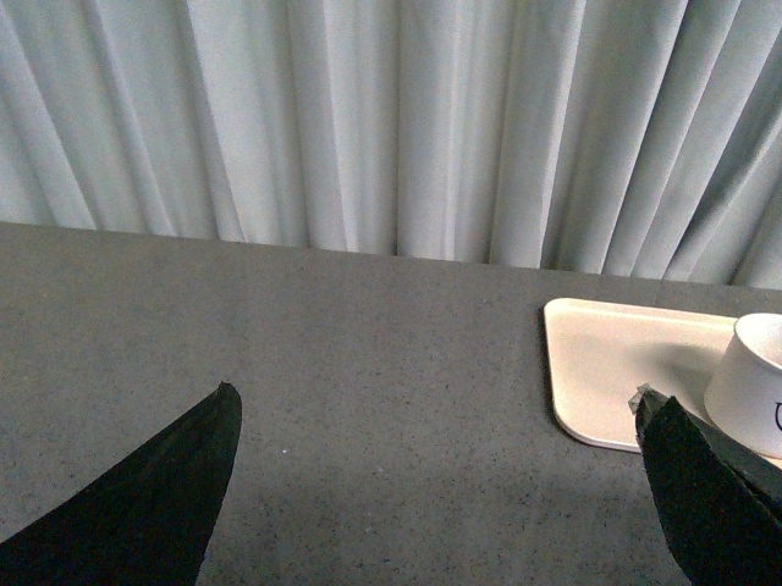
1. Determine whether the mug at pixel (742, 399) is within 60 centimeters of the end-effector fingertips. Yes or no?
yes
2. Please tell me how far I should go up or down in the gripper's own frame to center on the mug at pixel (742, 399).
18.5 centimeters down
